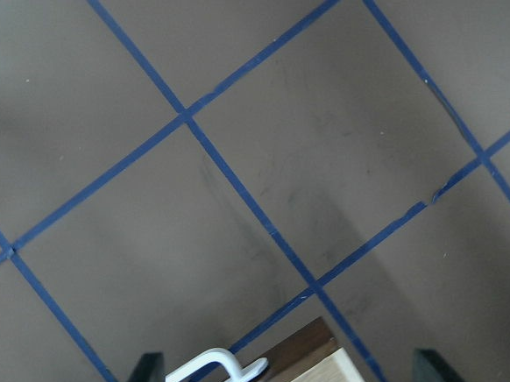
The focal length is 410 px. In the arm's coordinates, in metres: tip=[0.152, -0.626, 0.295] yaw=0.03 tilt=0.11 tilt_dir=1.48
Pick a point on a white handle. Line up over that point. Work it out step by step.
White handle: at (219, 355)
Going straight down, the gripper lands at: (263, 267)
Gap right in the picture ≈ -0.039 m
Gap up in the picture ≈ -0.050 m
Picture right, in the arm's axes = (cos(yaw), sin(yaw)) = (cos(0.03), sin(0.03)) = (1.000, 0.030)
Picture up, in the arm's axes = (-sin(yaw), cos(yaw)) = (-0.030, 1.000)
Move = gap right × picture right + gap up × picture up = -0.039 × (1.000, 0.030) + (-0.050) × (-0.030, 1.000) = (-0.037, -0.051) m
New position = tip + move = (0.152, -0.626) + (-0.037, -0.051) = (0.115, -0.677) m
Length of the move = √((-0.037)² + (-0.051)²) = 0.063 m
Lined up already (within 0.02 m)? 0.063 ≥ 0.02, so no
